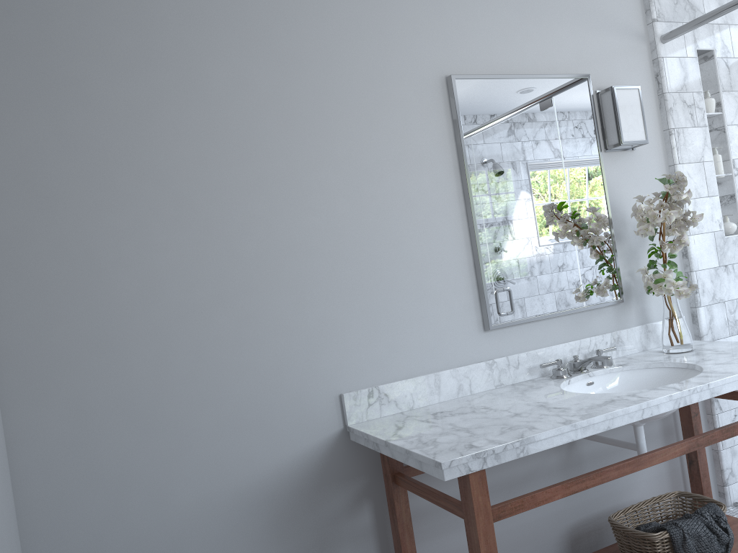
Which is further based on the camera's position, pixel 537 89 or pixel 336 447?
pixel 537 89

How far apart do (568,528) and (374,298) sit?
1.23 m

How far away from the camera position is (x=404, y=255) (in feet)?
7.59

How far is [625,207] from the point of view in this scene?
2767 millimetres

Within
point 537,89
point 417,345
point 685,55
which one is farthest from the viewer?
point 685,55

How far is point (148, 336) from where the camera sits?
1.94 meters

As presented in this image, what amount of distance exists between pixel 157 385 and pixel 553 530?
162cm

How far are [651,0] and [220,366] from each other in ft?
8.06

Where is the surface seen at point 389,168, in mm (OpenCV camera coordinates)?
(74, -390, 2312)

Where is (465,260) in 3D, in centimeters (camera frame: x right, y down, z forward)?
(37, -6, 242)

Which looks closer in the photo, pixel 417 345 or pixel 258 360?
pixel 258 360

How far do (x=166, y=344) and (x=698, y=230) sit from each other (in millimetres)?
4984

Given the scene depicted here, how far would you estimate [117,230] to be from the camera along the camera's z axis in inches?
75.7

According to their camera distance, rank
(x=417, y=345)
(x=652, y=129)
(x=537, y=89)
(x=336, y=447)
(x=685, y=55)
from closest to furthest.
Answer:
1. (x=336, y=447)
2. (x=417, y=345)
3. (x=537, y=89)
4. (x=652, y=129)
5. (x=685, y=55)

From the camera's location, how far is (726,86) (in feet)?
19.3

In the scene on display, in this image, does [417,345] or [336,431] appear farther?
[417,345]

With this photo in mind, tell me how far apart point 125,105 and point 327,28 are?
0.75 m

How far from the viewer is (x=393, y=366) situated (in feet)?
7.44

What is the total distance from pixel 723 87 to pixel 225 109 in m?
5.46

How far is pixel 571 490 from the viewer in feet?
5.96

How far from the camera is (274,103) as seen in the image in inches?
84.6

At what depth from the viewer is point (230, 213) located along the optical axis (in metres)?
2.07

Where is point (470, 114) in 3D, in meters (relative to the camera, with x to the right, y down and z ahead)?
(0.39, -0.62, 2.44)
